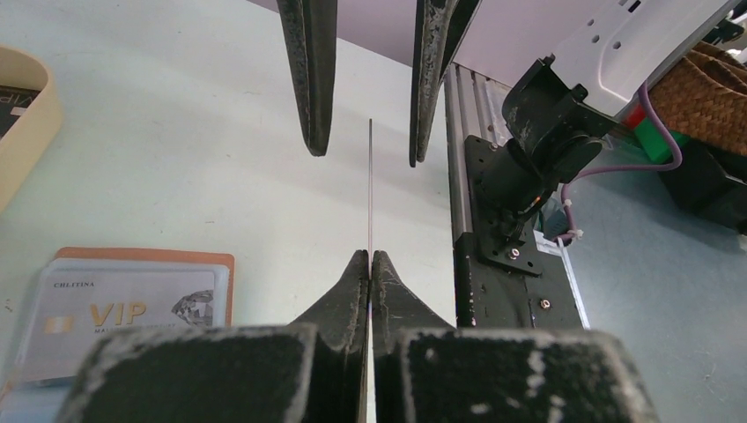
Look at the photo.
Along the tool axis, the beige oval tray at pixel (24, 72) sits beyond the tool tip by 0.173 metres.
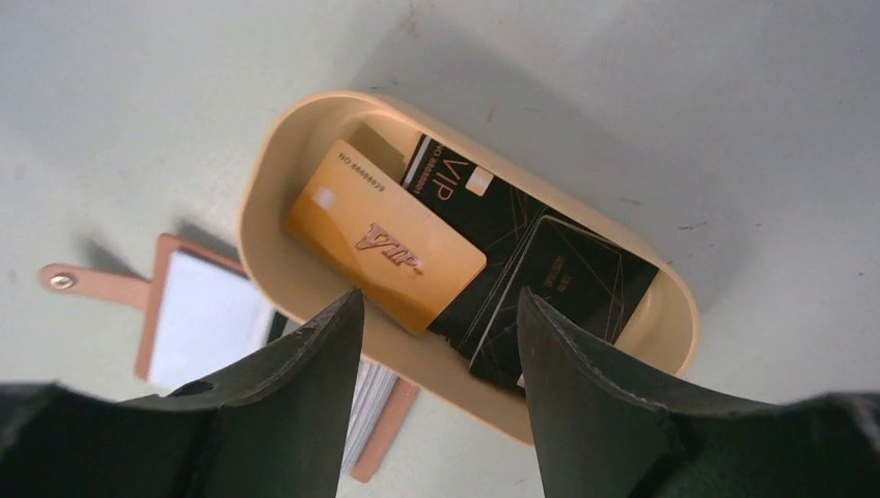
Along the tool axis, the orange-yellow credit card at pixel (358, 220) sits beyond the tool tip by 0.059 metres.
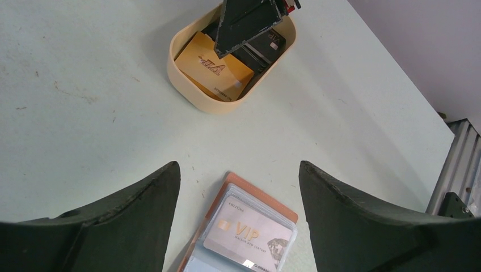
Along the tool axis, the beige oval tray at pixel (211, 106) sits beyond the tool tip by 0.117 metres.
